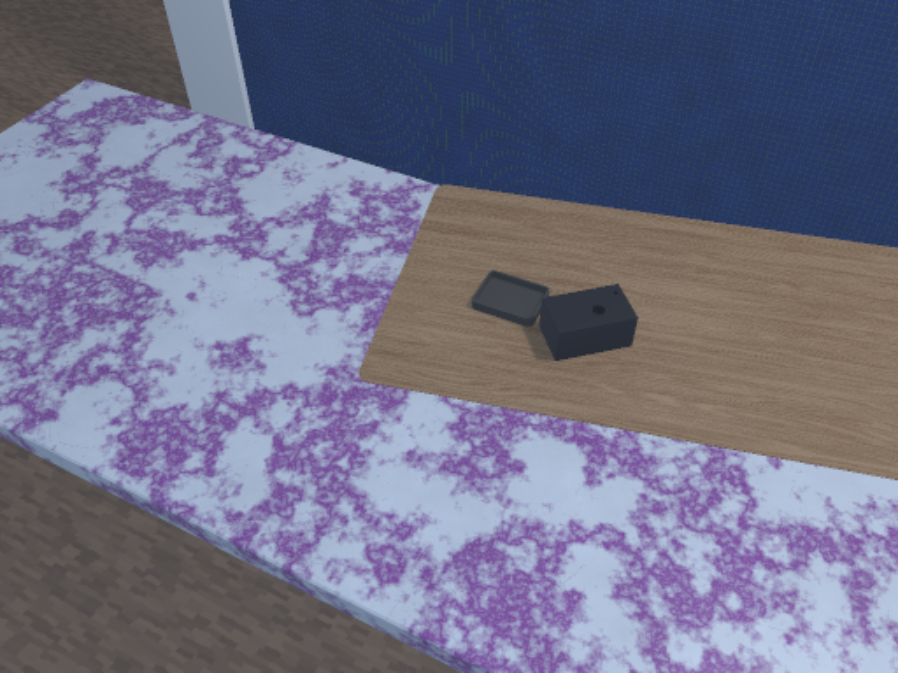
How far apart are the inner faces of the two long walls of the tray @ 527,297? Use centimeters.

Approximately 5 cm.

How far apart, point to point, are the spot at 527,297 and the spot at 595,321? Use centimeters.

Approximately 10 cm.

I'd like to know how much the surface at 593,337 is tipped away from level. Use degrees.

Approximately 90°.

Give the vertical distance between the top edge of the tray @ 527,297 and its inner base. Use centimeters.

Approximately 1 cm.

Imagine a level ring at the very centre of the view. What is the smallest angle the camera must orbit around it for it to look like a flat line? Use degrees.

Approximately 46°.

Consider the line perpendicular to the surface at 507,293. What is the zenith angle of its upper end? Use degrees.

Approximately 1°.

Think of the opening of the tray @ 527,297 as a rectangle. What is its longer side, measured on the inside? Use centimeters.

Approximately 7 cm.

